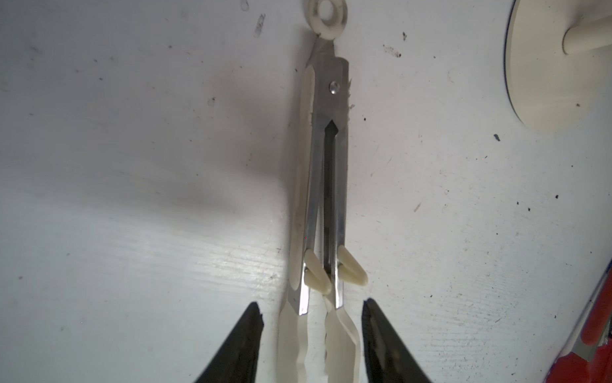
Query: hey which is further back, the worktop located at (129, 197) or the utensil rack located at (554, 77)
Result: The utensil rack lies farther out.
Query: Not the pixel distance, the real one: how far is the worktop located at (129, 197) from the utensil rack located at (554, 77)?
Result: Roughly 12.8 inches.
Query: Tell me the distance between the camera and point (489, 195).
Result: The depth is 7.8 inches.
Query: Report the point-to-point distance between point (552, 23) and point (542, 343).
Result: Roughly 13.9 inches in a straight line.
Query: Please give distance of point (489, 195) from point (130, 190).
Result: About 10.5 inches.
